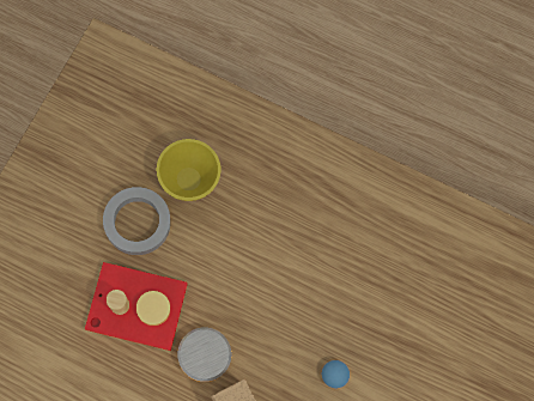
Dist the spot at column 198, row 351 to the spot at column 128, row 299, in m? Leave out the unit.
0.142

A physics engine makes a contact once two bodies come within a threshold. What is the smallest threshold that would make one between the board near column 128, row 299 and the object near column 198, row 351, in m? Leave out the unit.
0.012

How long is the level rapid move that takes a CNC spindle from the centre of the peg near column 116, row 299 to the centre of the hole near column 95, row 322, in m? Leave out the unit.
0.048

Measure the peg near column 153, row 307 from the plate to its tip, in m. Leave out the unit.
0.017

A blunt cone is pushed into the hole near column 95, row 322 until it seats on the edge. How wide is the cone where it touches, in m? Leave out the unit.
0.016

